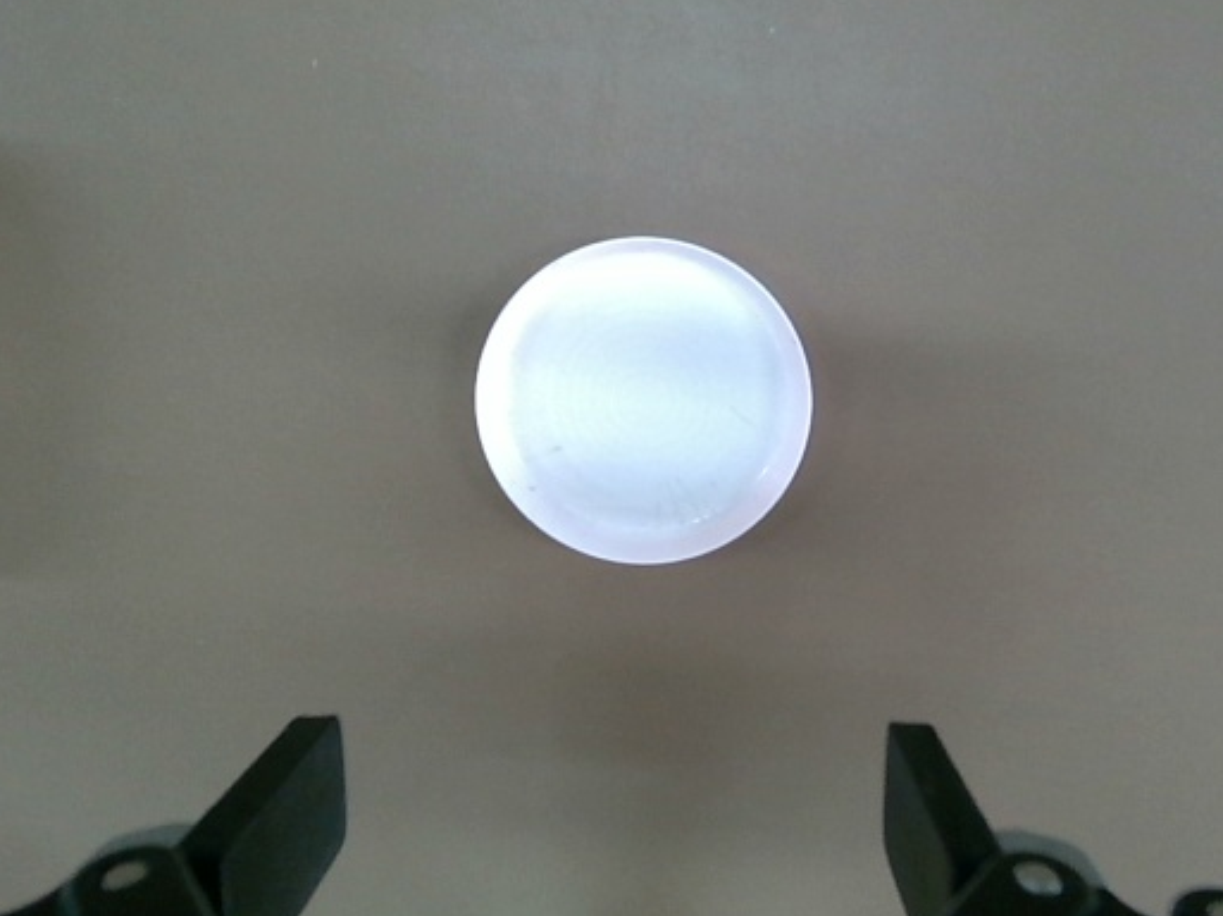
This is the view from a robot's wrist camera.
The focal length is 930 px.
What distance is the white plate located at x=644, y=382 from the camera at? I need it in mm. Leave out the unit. 518
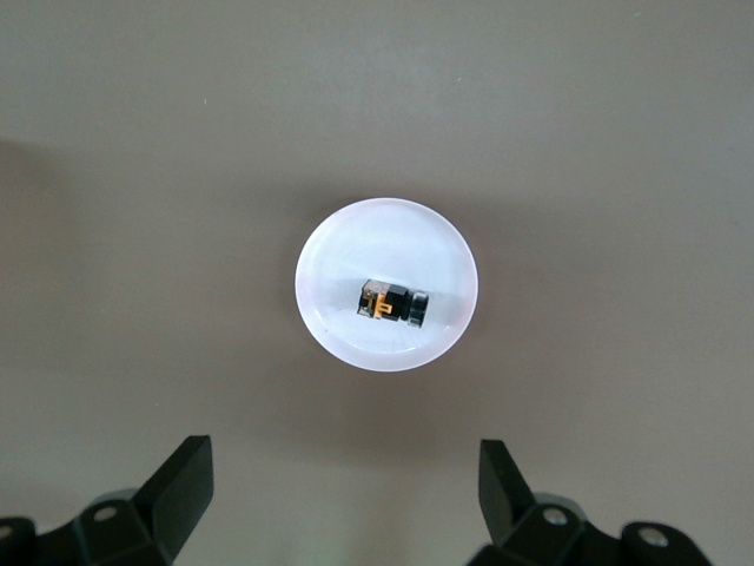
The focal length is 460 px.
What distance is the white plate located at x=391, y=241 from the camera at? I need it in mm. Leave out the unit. 460
